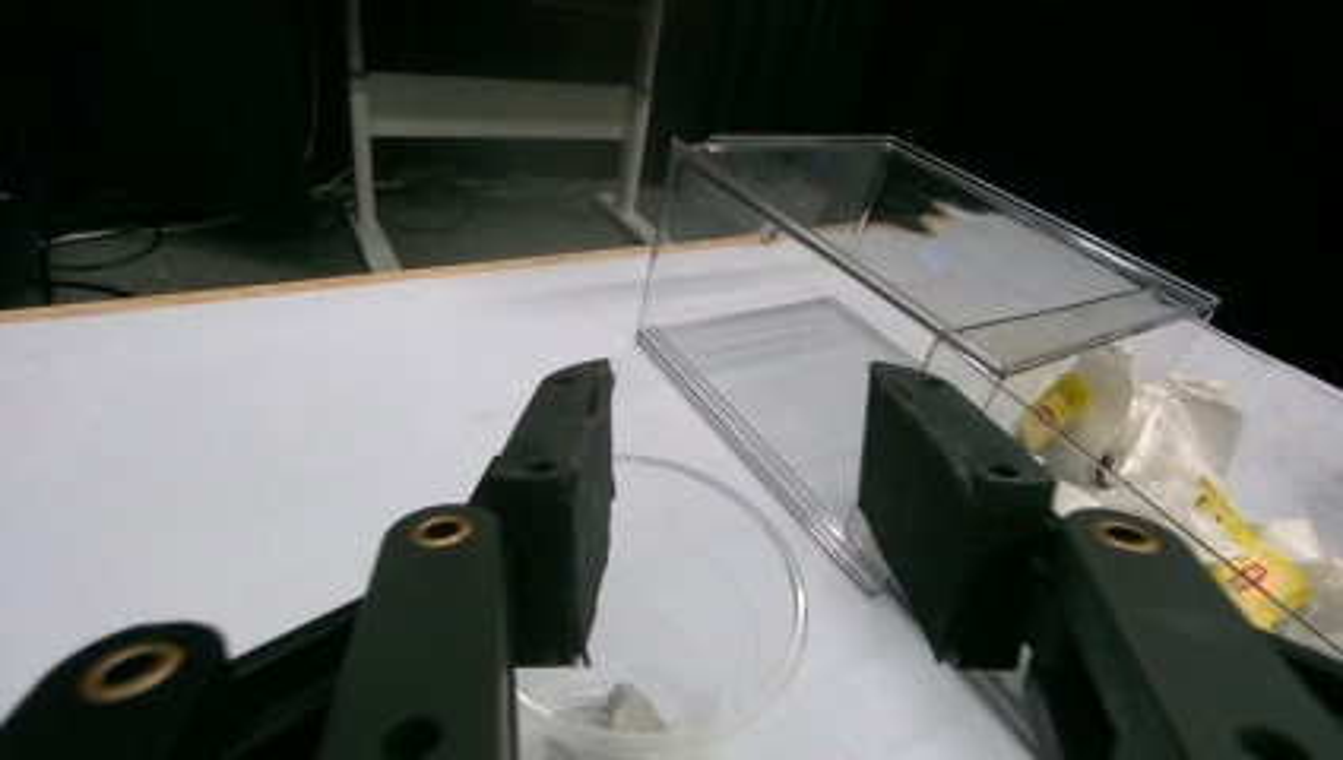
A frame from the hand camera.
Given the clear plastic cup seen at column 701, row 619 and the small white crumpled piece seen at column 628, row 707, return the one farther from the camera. the clear plastic cup
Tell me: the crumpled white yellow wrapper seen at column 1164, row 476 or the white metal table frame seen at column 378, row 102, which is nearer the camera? the crumpled white yellow wrapper
